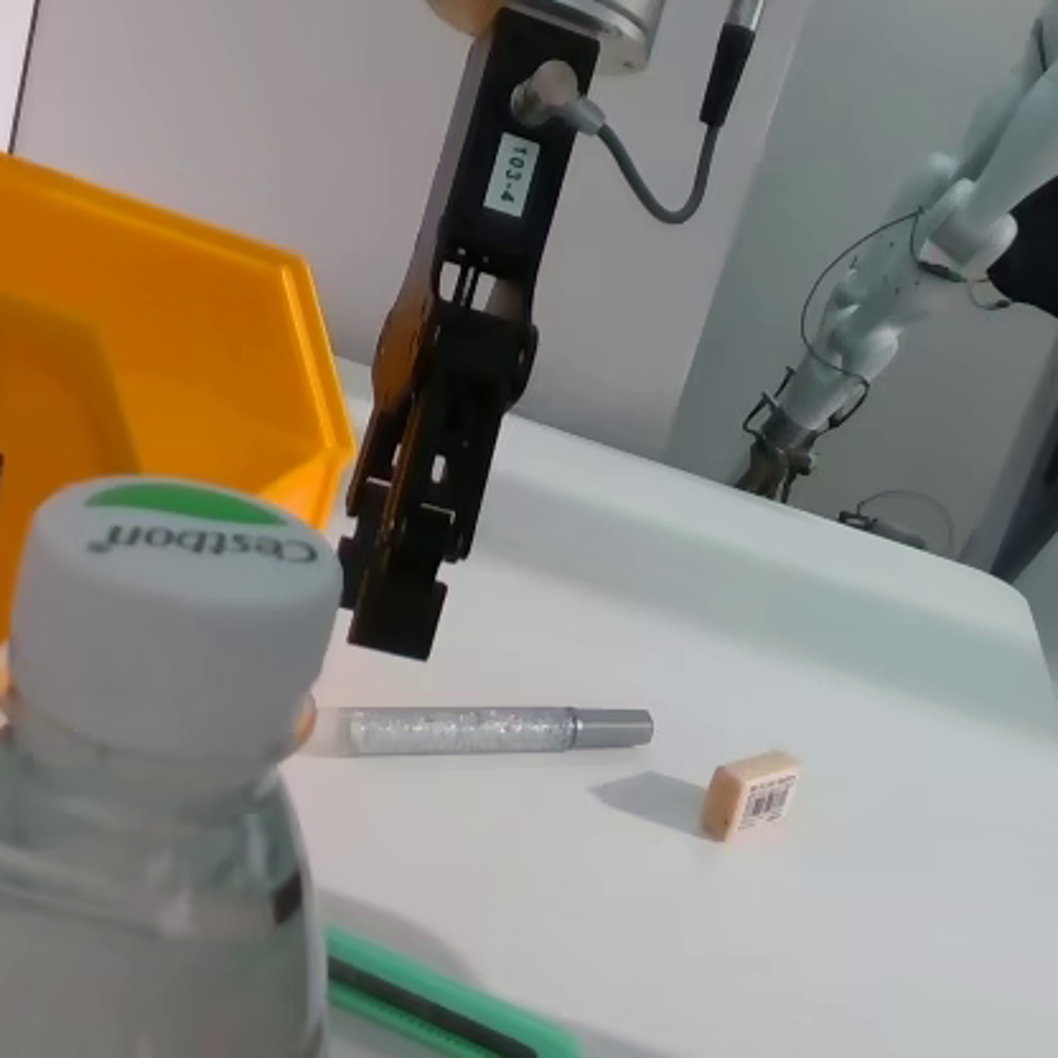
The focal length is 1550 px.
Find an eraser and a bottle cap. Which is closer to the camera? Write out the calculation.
Eraser: pixel (751, 794), depth ≈ 48.3 cm
Bottle cap: pixel (171, 601), depth ≈ 14.6 cm
Compare the depths: 14.6 < 48.3
Closer to the camera: bottle cap
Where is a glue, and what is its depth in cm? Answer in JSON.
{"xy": [492, 728], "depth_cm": 49.0}
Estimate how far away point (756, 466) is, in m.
2.07
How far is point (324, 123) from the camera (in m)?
0.86
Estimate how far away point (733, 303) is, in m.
2.39
